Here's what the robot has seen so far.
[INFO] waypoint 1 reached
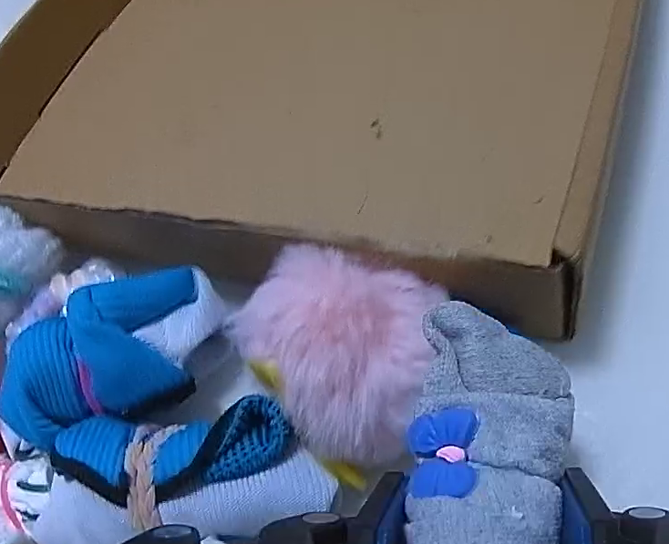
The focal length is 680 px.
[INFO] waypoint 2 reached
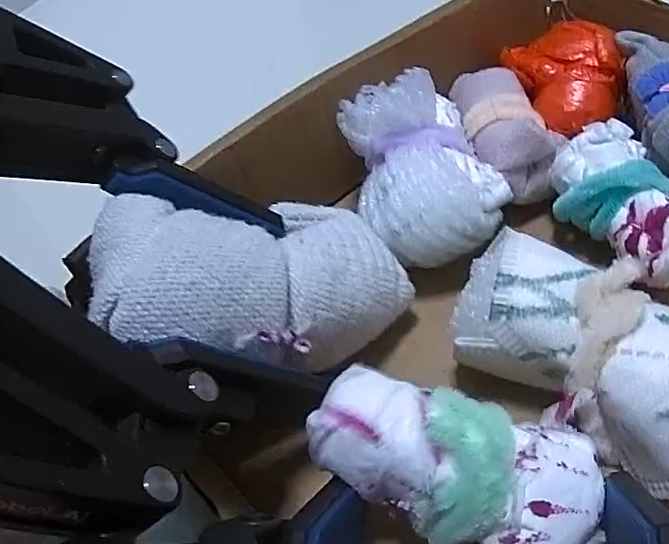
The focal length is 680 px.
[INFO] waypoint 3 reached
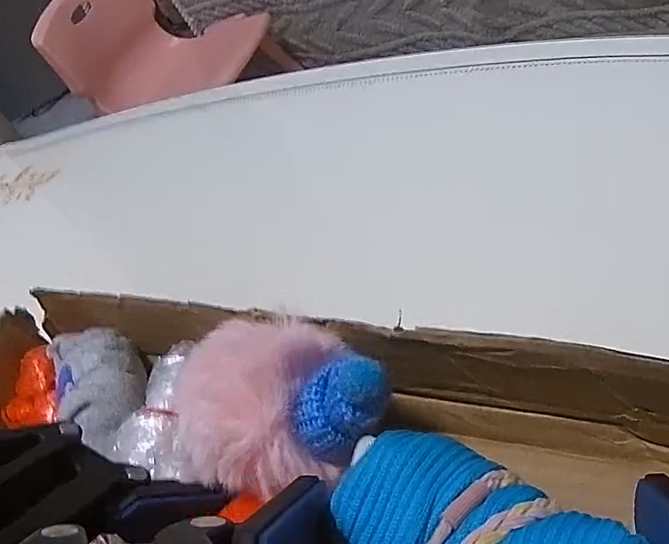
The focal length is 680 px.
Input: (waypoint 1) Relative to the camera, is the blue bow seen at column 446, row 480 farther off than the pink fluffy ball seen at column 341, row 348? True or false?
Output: False.
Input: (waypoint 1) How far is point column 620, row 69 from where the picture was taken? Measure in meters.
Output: Around 0.190 meters.
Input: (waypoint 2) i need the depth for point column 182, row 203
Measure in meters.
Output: Around 0.175 meters.
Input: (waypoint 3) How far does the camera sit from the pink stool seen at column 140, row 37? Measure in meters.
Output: Around 1.183 meters.
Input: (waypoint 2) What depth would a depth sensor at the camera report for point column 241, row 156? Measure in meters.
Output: Around 0.215 meters.
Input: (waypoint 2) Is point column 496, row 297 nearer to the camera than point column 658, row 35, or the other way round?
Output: Point column 496, row 297.
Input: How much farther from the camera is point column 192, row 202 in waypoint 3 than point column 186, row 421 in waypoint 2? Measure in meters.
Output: 0.249 meters.
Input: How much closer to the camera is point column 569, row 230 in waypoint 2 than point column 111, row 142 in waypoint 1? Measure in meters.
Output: 0.104 meters.
